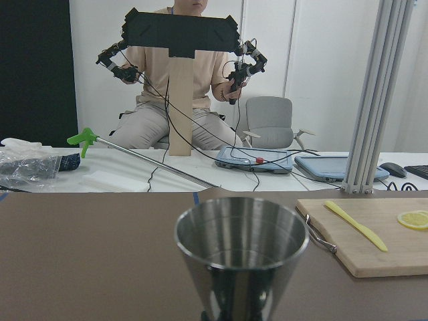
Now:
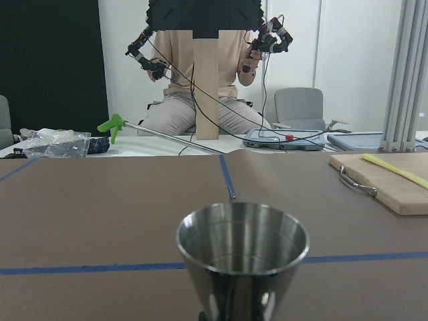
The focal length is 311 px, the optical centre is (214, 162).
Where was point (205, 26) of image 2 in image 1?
[182, 45]
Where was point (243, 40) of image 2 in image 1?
[218, 54]
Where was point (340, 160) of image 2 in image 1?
[306, 207]
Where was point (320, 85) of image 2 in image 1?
[290, 95]
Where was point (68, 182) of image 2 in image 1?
[42, 229]
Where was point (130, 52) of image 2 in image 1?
[101, 61]
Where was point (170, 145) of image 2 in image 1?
[142, 163]
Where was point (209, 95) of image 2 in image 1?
[183, 113]
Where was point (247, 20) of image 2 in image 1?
[224, 42]
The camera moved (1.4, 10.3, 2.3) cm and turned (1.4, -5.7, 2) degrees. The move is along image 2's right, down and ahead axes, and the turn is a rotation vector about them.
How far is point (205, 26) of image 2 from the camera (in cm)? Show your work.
Match in image 1: (182, 45)
Lens distortion: small
Corrected for the turn = (182, 45) rotated by (-1.4, 5.7, -2) degrees = (209, 55)
Shift in y = 55 - 26 = 29 px
Pixels from centre = 55 - 162 = -107 px
Depth = (focal length × move down - pixels from centre × move ahead) / shift = (311 × 10.3 - (-107) × 2.3) / 29 = (3203.3 - (-246.1)) / 29 = 3449.4 / 29 = 118.9 cm
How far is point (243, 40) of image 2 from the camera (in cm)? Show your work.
Match in image 1: (218, 54)
Lens distortion: small
Corrected for the turn = (218, 54) rotated by (-1.4, 5.7, -2) degrees = (245, 61)
Shift in y = 61 - 40 = 21 px
Pixels from centre = 61 - 162 = -101 px
Depth = (focal length × move down - pixels from centre × move ahead) / shift = (311 × 10.3 - (-101) × 2.3) / 21 = (3203.3 - (-232.3)) / 21 = 3435.6 / 21 = 163.6 cm
